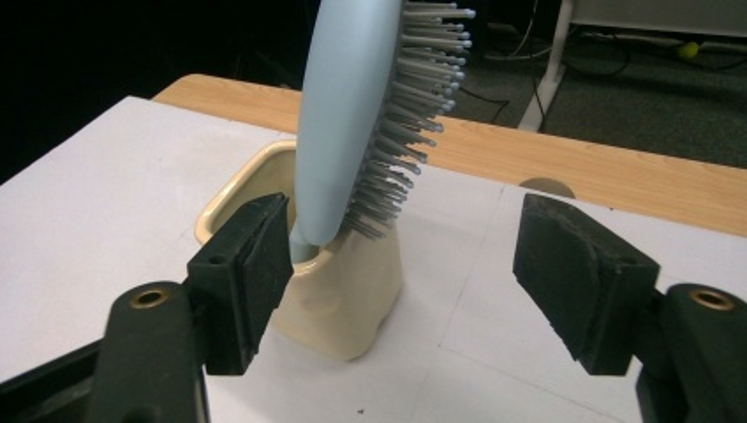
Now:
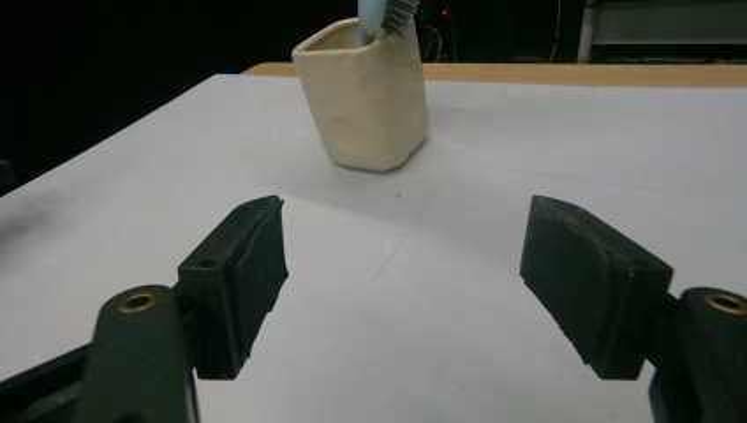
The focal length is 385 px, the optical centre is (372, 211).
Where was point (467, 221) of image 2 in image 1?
out of view
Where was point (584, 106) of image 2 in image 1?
hidden
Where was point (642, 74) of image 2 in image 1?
[664, 174]
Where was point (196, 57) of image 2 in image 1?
[118, 26]
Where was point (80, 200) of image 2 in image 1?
out of view
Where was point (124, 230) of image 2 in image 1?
out of view
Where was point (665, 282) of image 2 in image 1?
on the gripper
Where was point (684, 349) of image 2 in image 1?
on the gripper
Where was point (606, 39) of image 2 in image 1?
[585, 19]
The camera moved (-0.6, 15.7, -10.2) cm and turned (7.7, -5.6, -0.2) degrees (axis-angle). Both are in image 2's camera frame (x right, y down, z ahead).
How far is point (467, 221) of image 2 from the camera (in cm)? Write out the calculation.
Same point in image 1: out of view, so can't triangulate
Depth ≈ 26.8 cm
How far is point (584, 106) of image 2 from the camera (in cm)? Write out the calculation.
Same point in image 1: hidden, so can't triangulate
Depth ≈ 34.7 cm
